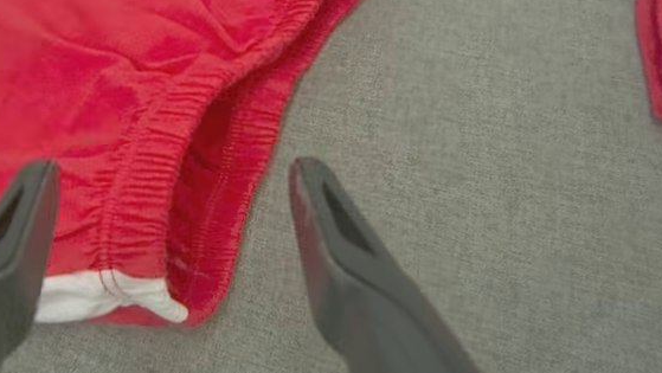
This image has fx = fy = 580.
Depth-wise, which is further back, the point at column 12, row 291 or the shorts at column 5, row 33? Answer in a sentence.
Of the point at column 12, row 291 and the shorts at column 5, row 33, the one farther from the camera is the shorts at column 5, row 33.
What's the depth to the point at column 648, row 358 (centimetres)? A rough figure will do. Answer in a sentence.
Measured from the camera, the point at column 648, row 358 is 19 centimetres away.
Compare the depth of the point at column 153, row 193 and the point at column 341, row 153; which is closer to the camera? Answer in a sentence.
Of the point at column 153, row 193 and the point at column 341, row 153, the lower depth value goes to the point at column 153, row 193.
Please tell me the depth of the point at column 435, row 87 as seen from the camera. Report lengths in centimetres. A rough figure will do. Answer in a sentence.
Relative to the camera, the point at column 435, row 87 sits at a depth of 23 centimetres.
depth from camera for the point at column 477, row 166
Report lengths in centimetres. A rough figure will do. Answer in a sentence.
From the lens, the point at column 477, row 166 is about 21 centimetres away.
What's the as-the-crow-flies distance from the point at column 477, row 166 to the shorts at column 5, row 33 (centimetres)? A rough figure will do. Answer in a sentence.
The direct distance between the point at column 477, row 166 and the shorts at column 5, row 33 works out to 18 centimetres.
Give an estimate of the distance between the point at column 153, row 193 and the point at column 648, row 358. Report lengths in centimetres. A rough figure will do. Reply in plain English.
Straight-line distance, the point at column 153, row 193 to the point at column 648, row 358: 15 centimetres.
In this photo, does the point at column 489, row 258 lie less than 10 centimetres from the point the shot was taken from? True or false?
false
